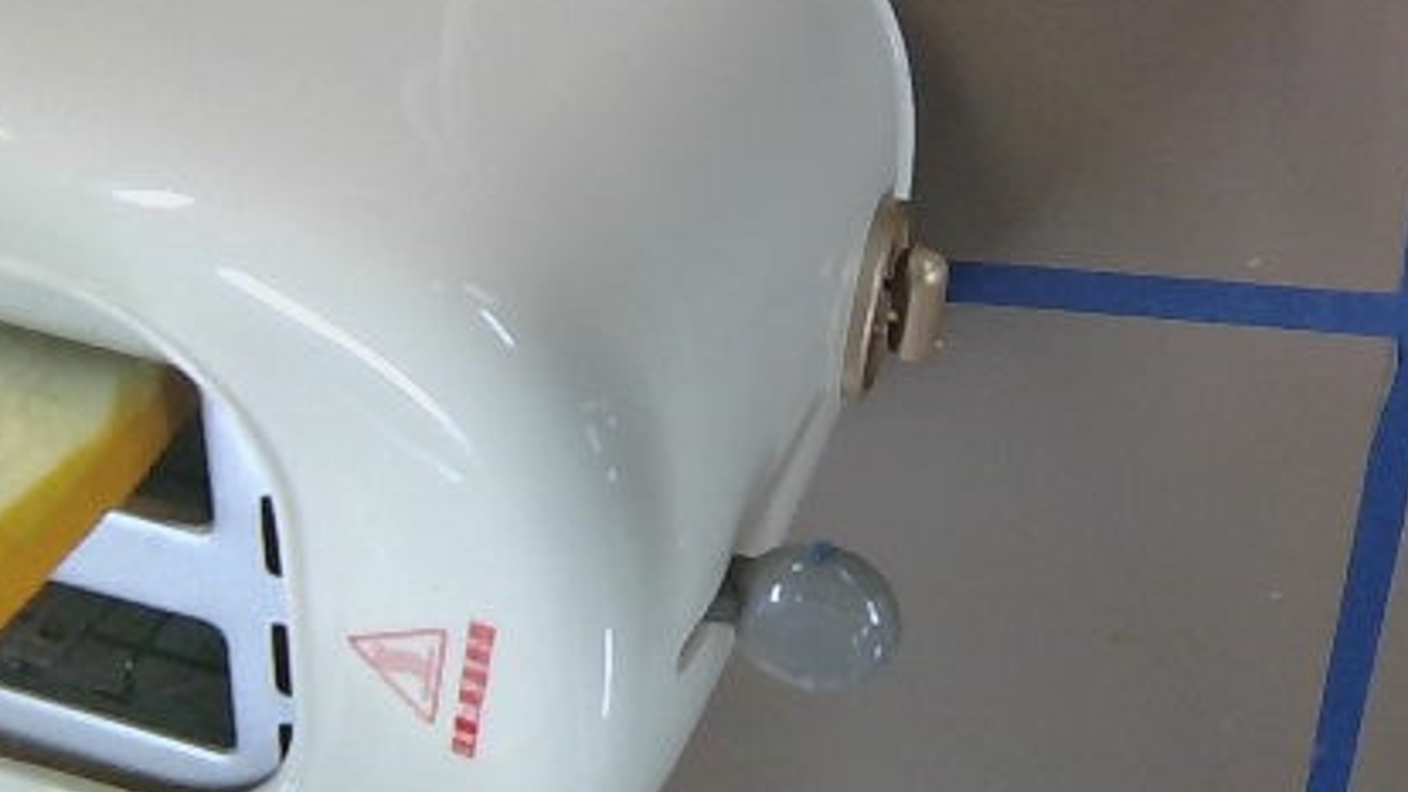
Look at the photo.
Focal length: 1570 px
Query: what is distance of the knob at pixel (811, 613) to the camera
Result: Close to 220 mm.
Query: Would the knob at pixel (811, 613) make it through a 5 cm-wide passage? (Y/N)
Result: Y
